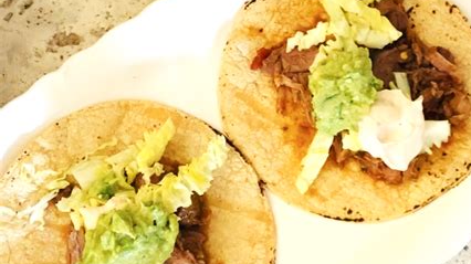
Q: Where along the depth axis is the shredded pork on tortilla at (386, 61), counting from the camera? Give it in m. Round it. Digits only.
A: 0.75
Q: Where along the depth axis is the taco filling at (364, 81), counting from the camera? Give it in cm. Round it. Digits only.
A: 72
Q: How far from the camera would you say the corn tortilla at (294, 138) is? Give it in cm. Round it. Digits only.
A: 74
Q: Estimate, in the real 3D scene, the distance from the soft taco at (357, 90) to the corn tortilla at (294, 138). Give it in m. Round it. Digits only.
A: 0.05
